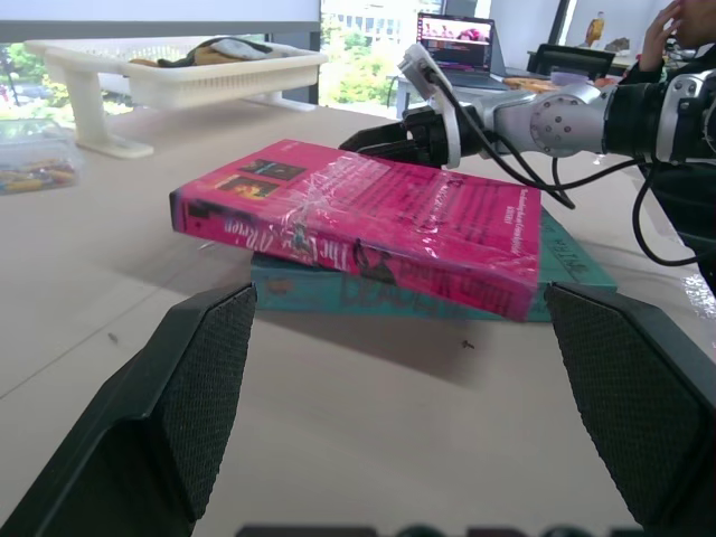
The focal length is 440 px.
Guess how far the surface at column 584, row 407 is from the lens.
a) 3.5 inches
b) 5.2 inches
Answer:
a
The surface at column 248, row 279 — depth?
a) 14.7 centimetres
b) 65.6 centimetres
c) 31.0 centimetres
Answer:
c
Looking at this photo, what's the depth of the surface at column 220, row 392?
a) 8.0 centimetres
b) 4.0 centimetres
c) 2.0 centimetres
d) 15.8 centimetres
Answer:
a
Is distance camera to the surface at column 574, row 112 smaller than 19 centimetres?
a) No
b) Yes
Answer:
a
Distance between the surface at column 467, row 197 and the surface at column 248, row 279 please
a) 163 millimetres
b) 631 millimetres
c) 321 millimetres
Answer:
a
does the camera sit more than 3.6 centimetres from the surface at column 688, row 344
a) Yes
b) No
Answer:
a
